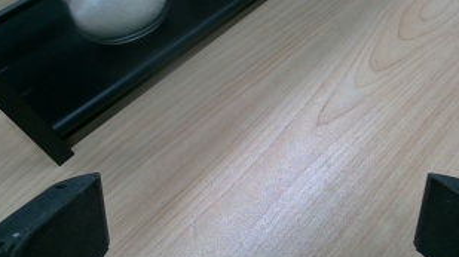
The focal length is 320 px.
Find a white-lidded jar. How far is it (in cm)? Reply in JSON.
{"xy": [116, 14], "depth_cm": 19.2}
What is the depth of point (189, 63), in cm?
20.3
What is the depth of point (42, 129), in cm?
15.5
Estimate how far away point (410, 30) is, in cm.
17.6
